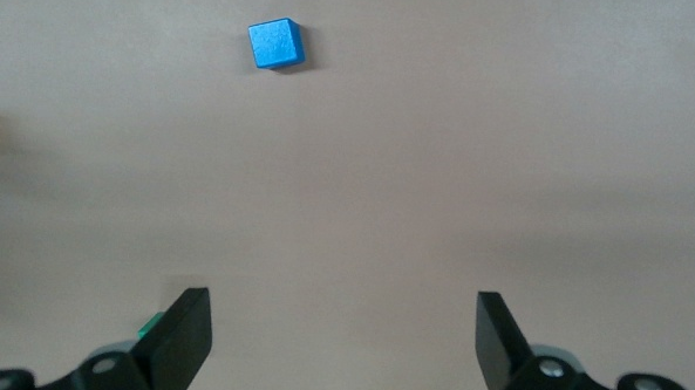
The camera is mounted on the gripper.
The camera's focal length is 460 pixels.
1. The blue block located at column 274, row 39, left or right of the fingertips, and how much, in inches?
left by 4.1 inches
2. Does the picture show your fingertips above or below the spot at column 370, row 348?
above
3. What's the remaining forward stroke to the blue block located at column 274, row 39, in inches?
approx. 14.6 inches
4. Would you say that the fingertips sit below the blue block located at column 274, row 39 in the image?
yes
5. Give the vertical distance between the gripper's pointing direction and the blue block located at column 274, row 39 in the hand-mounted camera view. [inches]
up by 5.1 inches
